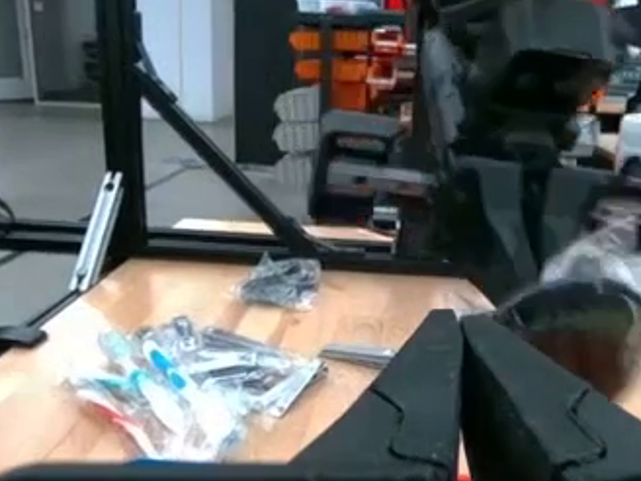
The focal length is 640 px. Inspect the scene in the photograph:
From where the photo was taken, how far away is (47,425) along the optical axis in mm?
476

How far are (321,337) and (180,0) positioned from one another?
5.075 metres

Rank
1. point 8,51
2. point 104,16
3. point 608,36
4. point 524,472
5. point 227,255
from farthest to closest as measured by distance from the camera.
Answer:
point 8,51 > point 227,255 > point 104,16 > point 608,36 > point 524,472

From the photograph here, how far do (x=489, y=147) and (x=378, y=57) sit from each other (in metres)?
2.214

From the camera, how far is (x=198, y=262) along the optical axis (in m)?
0.804

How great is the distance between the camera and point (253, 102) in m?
3.922

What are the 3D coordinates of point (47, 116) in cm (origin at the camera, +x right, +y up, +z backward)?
(-222.4, 102.7, -544.7)

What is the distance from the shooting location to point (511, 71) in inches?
10.11

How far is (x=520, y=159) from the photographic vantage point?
277mm

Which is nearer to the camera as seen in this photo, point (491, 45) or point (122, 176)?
point (491, 45)

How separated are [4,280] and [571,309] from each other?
327.5 cm

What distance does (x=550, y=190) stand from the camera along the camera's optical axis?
26.5 centimetres

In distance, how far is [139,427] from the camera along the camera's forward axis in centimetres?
45.1

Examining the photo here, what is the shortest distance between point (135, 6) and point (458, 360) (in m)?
0.746

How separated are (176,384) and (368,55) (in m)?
2.132

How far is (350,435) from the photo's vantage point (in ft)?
0.209

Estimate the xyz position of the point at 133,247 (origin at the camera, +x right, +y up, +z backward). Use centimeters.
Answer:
(-22.8, -0.8, -81.2)

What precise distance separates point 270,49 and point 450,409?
393.7cm

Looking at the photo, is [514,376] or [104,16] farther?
[104,16]

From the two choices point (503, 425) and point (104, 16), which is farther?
point (104, 16)

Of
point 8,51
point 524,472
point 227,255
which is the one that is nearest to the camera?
point 524,472

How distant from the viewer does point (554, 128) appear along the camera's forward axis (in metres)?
0.285

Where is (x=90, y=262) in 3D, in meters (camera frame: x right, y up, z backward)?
(-0.253, -0.025, -0.739)
